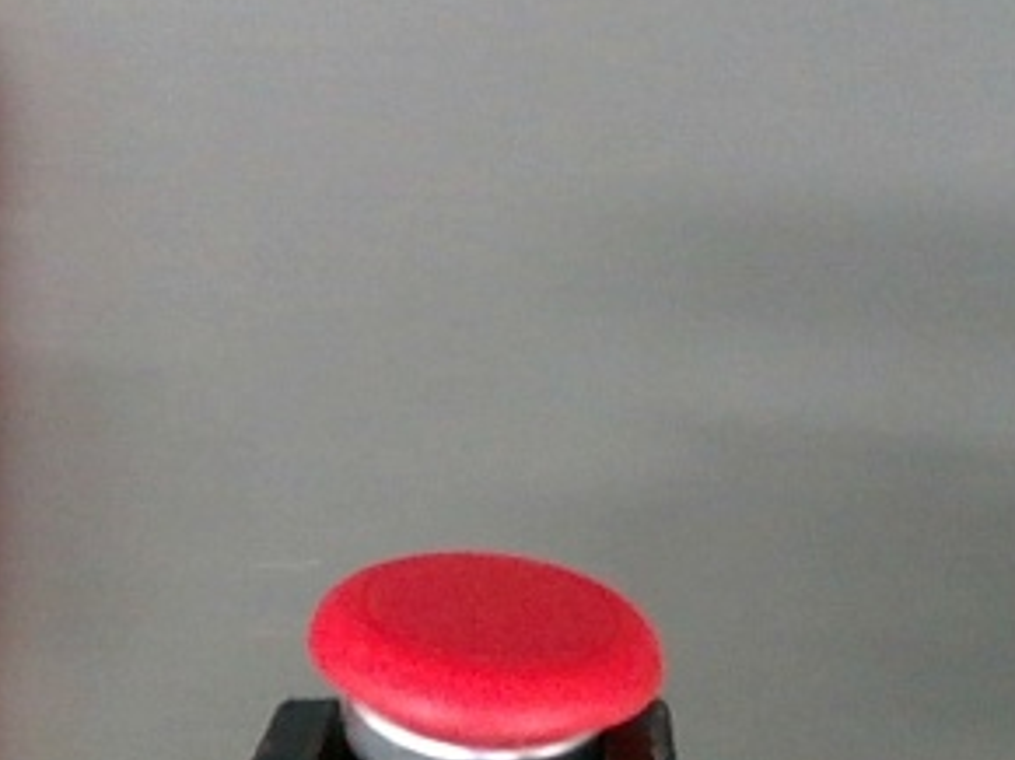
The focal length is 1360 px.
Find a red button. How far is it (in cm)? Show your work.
Location: (474, 649)
Opposite edges: (313, 651), (659, 651)
Apparent size = 659 - 313 = 346 px
Real size ~ 3.8 cm
Depth = focal length * real size / apparent size = 1360 * 3.8 / 346 = 14.9 cm
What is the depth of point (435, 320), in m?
0.35
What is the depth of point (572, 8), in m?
0.33
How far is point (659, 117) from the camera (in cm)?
33.3
